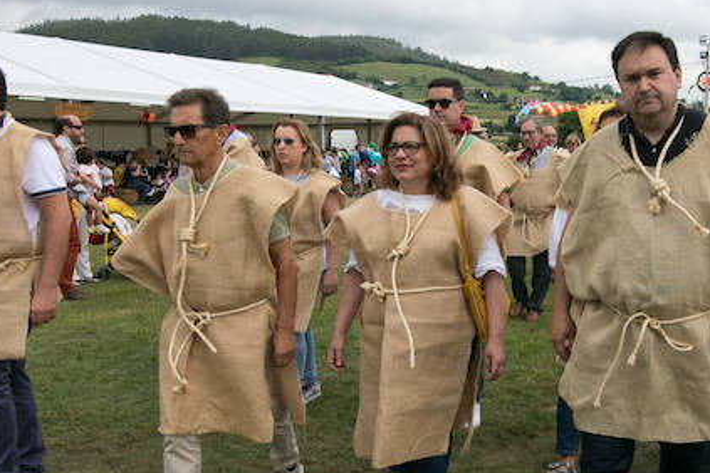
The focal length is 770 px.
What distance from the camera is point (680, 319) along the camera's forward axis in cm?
264

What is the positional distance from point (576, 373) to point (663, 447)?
620 mm

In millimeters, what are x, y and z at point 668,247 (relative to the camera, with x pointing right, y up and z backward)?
(1114, -38, -2611)

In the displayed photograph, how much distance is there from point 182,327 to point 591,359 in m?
1.81

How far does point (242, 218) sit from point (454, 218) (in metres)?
0.91

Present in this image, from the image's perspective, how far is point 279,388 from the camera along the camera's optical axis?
3.85 m

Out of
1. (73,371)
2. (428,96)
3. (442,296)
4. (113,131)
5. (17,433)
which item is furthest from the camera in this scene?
(113,131)

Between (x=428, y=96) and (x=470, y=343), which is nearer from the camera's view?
(x=470, y=343)

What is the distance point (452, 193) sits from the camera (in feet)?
11.2

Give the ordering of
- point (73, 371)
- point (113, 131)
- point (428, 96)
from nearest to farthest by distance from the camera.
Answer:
point (428, 96) < point (73, 371) < point (113, 131)

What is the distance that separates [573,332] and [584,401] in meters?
0.40

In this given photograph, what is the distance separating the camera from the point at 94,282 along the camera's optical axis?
10910 millimetres

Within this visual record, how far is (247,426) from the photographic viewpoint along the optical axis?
3560 millimetres

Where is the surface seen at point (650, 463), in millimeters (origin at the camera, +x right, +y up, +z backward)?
(1719, -1328, -4272)

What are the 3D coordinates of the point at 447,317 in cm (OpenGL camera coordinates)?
(41, -36, -338)

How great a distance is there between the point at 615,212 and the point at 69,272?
17.1 feet

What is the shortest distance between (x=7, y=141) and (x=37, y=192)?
31cm

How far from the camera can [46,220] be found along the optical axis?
13.1 ft

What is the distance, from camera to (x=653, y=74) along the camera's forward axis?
2597mm

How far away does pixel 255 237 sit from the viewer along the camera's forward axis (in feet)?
11.4

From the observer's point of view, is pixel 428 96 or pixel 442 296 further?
pixel 428 96

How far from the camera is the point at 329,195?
5610mm

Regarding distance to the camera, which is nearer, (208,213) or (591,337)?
(591,337)
